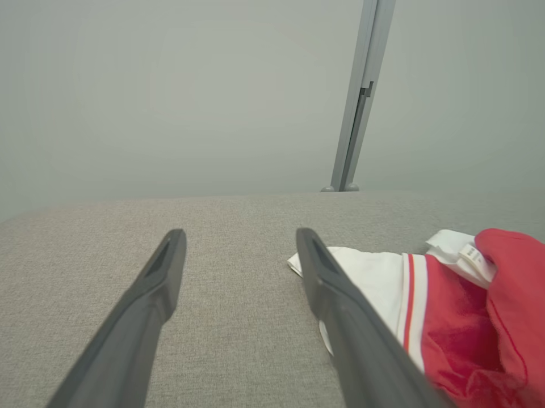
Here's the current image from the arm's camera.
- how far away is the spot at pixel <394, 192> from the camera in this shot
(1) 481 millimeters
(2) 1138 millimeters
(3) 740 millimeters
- 1
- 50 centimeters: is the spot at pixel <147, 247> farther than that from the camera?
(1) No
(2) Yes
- 1
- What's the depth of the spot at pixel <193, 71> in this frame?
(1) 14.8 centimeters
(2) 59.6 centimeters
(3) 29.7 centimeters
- 2
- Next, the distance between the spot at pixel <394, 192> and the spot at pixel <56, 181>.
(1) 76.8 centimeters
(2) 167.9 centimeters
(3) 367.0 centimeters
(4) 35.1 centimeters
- 1
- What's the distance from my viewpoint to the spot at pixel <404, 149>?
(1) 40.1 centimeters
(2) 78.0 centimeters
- 2
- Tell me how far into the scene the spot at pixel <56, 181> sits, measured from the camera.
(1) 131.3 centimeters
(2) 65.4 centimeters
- 2
